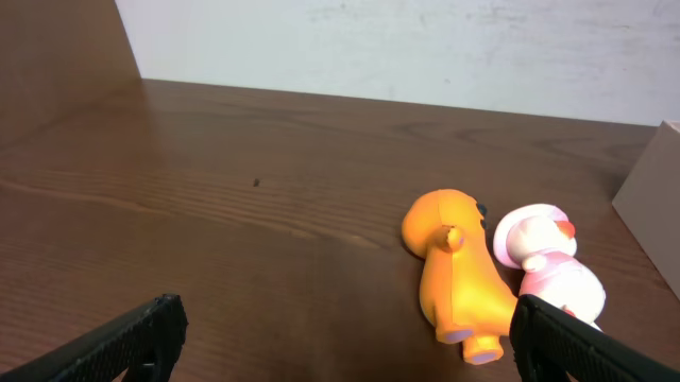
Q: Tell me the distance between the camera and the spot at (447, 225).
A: 0.267 m
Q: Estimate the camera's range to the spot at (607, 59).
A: 0.498 m
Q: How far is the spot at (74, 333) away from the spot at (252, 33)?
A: 0.503 m
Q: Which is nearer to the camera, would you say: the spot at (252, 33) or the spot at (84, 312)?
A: the spot at (84, 312)
